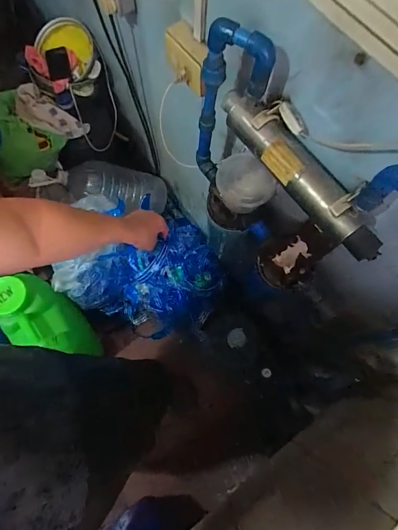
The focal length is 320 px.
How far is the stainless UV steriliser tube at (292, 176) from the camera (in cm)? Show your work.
Opposite edges: (226, 94), (376, 257)
Physical span ≈ 35.4 cm
Span in the image = √((376 − 226)² + (257 − 94)²) = 222 px
Distance = focal length × physical span ÷ span in the image = 320 × 35.4 ÷ 222 = 51.0 cm
